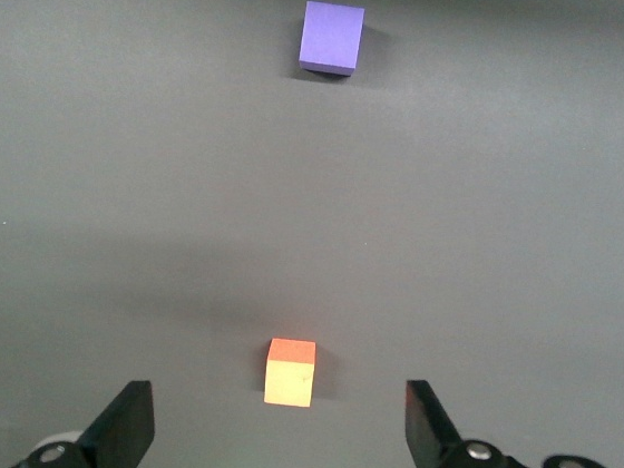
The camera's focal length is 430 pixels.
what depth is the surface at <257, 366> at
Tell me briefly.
603 millimetres from the camera.
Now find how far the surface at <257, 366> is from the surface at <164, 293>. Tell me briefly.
Close to 165 millimetres.
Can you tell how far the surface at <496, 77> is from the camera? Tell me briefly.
Roughly 516 millimetres from the viewpoint.
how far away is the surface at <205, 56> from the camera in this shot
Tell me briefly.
Around 518 millimetres.
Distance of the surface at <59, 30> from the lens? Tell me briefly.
Depth: 515 millimetres.
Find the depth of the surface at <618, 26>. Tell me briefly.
Estimated at 503 millimetres.
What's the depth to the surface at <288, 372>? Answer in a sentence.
It's about 546 millimetres away.
